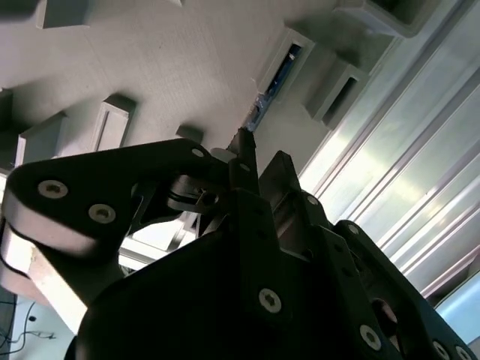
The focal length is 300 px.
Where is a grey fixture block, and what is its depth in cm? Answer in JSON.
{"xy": [117, 109], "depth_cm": 17.9}
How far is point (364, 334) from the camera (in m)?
0.067
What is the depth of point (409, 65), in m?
0.181
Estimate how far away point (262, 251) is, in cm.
8.0
